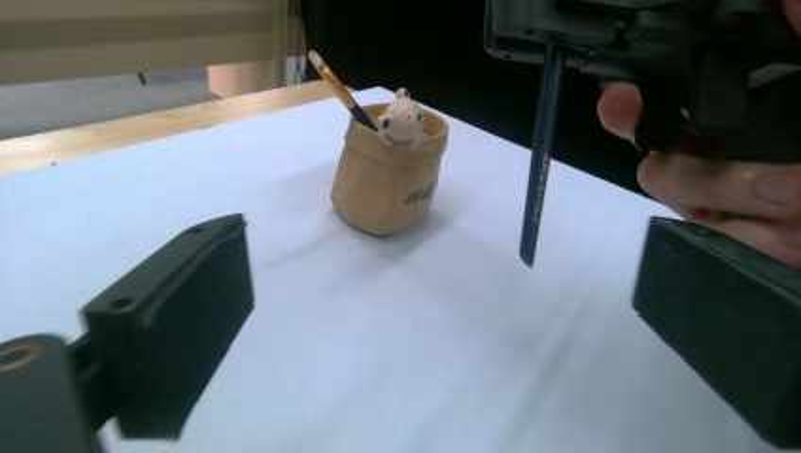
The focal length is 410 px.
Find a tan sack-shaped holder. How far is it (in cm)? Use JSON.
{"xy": [388, 174], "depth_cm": 28.0}
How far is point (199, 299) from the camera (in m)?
0.074
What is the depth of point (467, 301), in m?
0.271
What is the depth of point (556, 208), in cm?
38.9
